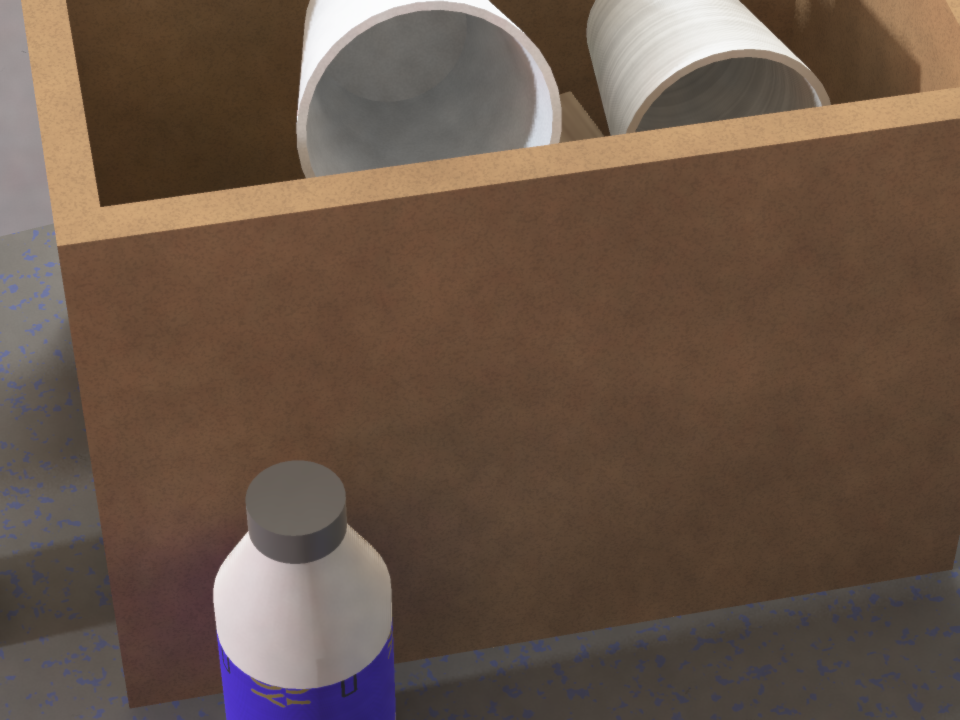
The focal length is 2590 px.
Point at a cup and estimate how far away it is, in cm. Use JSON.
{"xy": [418, 85], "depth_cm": 90.2}
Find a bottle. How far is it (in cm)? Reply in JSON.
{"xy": [304, 607], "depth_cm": 78.1}
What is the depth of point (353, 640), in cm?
79.0
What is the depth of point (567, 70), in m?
0.980
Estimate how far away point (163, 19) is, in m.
0.922
